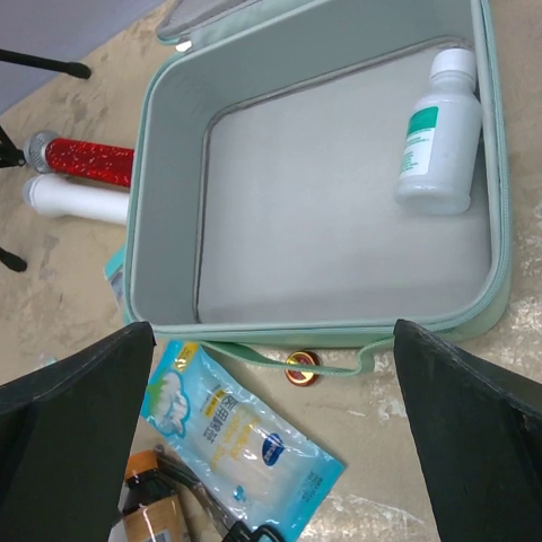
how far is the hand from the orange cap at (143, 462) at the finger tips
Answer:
Measured at the fingertips, my distance to the orange cap at (143, 462) is 26.4 centimetres.
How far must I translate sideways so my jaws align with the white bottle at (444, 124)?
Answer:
Measured left/right from the fingertips, the white bottle at (444, 124) sits 10.2 centimetres to the right.
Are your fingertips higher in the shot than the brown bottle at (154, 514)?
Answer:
Yes.
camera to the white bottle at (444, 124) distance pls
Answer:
The white bottle at (444, 124) has a depth from the camera of 26.2 centimetres.
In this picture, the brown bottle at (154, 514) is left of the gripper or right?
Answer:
To center on the brown bottle at (154, 514), the arm must translate left.
